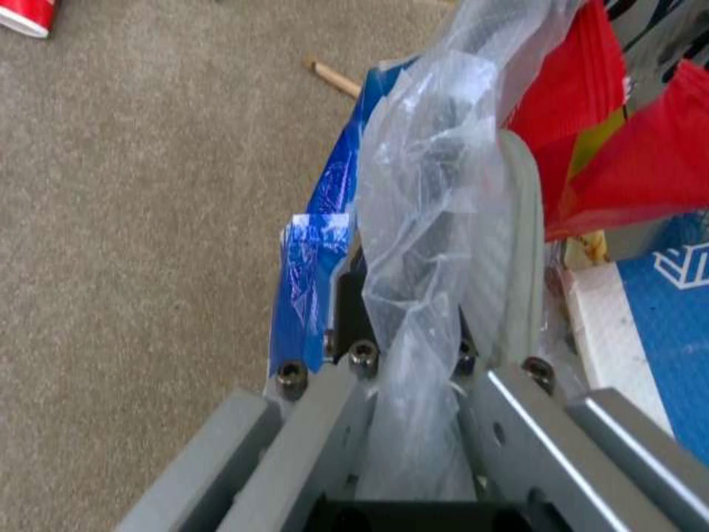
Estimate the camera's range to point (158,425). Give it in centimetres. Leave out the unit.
31.8
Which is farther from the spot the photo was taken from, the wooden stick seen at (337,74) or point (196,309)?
wooden stick seen at (337,74)
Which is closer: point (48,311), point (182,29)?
point (48,311)
